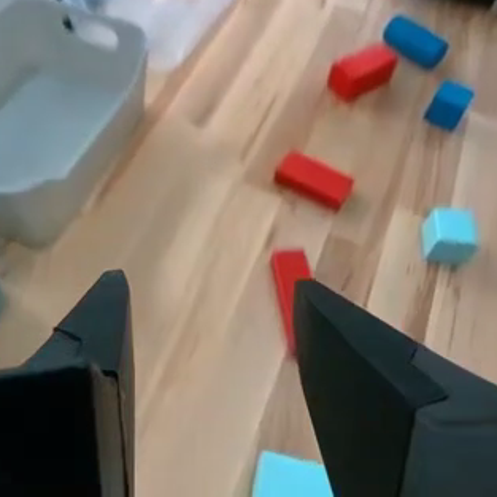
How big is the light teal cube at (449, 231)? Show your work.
Actual span ≈ 4.2 cm
Edges: (449, 208), (449, 264)
Apparent span = 264 − 208 = 56 px
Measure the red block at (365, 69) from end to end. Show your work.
Actual span ≈ 7.1 cm
Edges: (329, 88), (395, 54)
Apparent span = √((395 − 329)² + (88 − 54)²) = 74 px
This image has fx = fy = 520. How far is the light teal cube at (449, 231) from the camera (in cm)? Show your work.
Distance from the camera = focal length × actual span ÷ apparent span = 520 × 4.2 ÷ 56 = 39.0 cm
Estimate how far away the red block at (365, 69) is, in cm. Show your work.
Distance from the camera = focal length × actual span ÷ apparent span = 520 × 7.1 ÷ 74 = 49.9 cm
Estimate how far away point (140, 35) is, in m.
0.428
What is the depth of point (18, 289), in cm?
37.2
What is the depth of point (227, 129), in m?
0.470
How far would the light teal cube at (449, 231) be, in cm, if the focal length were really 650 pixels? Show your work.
Distance from the camera = focal length × actual span ÷ apparent span = 650 × 4.2 ÷ 56 = 48.8 cm
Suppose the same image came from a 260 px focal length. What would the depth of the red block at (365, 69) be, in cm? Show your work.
Distance from the camera = focal length × actual span ÷ apparent span = 260 × 7.1 ÷ 74 = 24.9 cm
